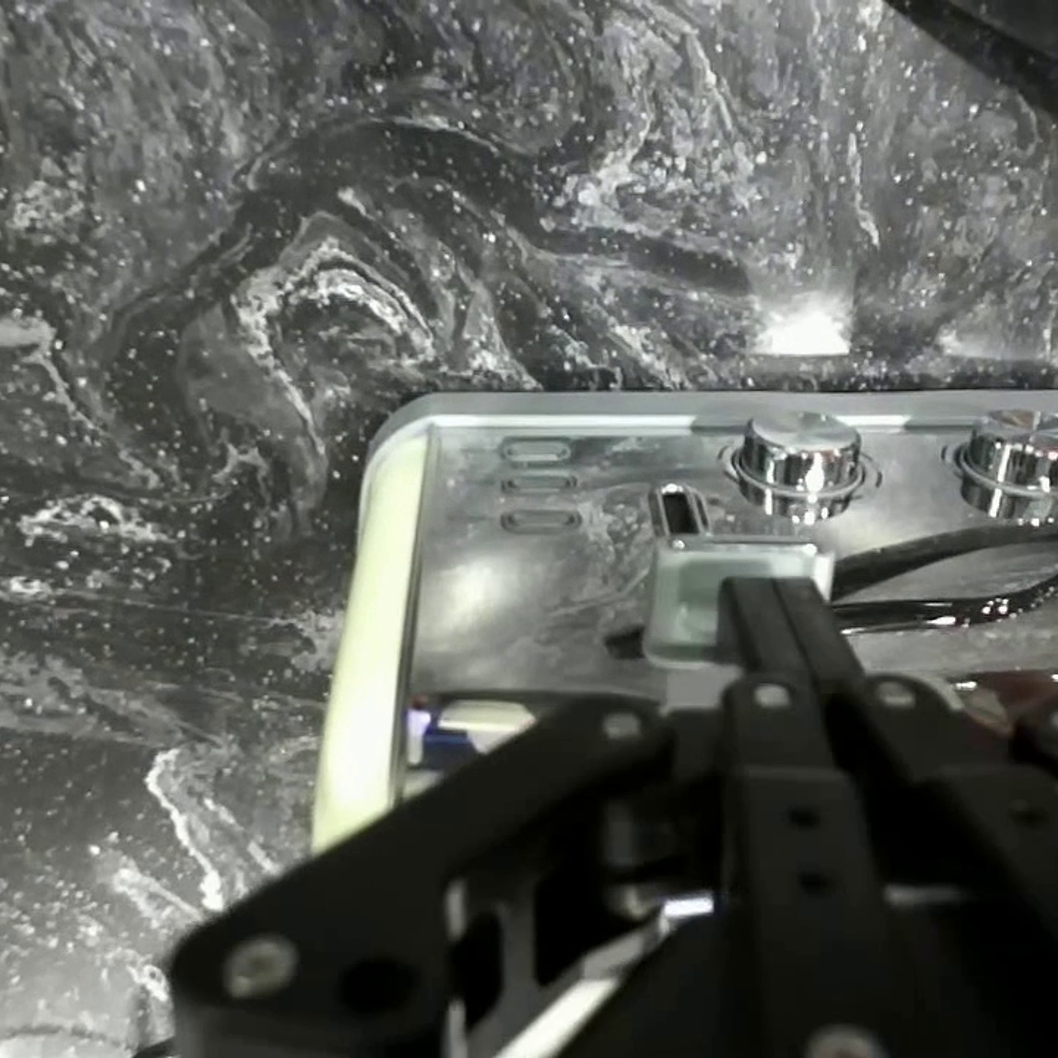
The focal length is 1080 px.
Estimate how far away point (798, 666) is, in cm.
13.9
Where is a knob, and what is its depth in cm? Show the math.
Pixel: (800, 450)
Edges: (731, 465), (861, 465)
Apparent span = 861 − 731 = 130 px
Physical span ≈ 3.1 cm
Depth = focal length × physical span / apparent span = 1080 × 3.1 / 130 = 25.8 cm
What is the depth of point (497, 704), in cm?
19.1
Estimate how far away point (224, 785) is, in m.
0.36
